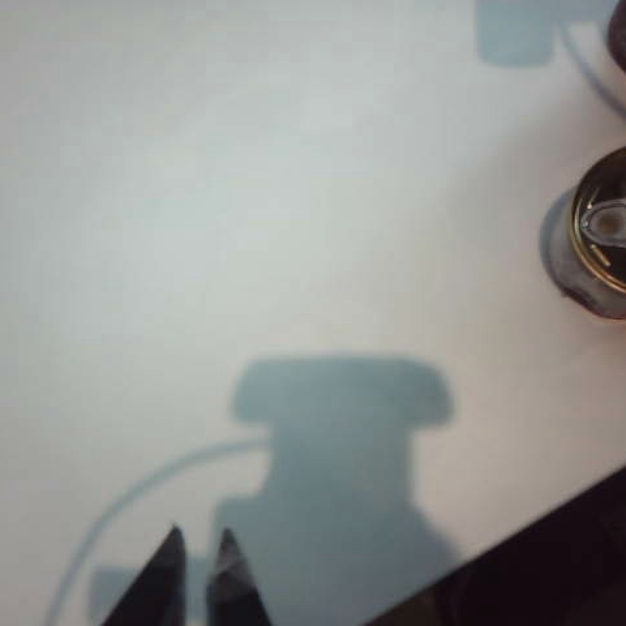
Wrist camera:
The alignment correction needed for the can located at column 605, row 234 in the tool frame is 0.122 m right and 0.007 m up.
Depth-wise, along the approach, the can located at column 605, row 234 lies in front of the fingers by 0.121 m.
